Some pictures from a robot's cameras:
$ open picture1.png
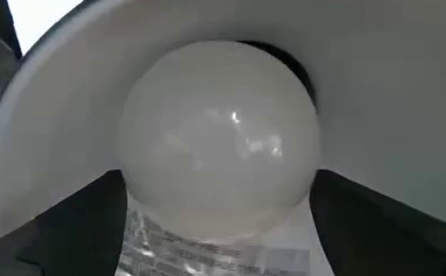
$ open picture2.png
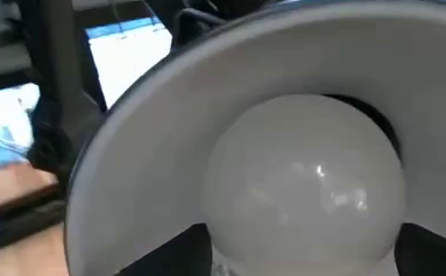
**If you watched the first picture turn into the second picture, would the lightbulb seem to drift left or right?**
right

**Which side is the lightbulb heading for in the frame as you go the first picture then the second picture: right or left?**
right

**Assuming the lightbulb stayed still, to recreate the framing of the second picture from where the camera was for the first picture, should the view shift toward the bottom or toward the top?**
toward the top

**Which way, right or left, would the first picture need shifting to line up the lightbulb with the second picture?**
right

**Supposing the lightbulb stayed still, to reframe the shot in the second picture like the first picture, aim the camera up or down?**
down

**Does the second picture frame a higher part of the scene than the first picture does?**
yes

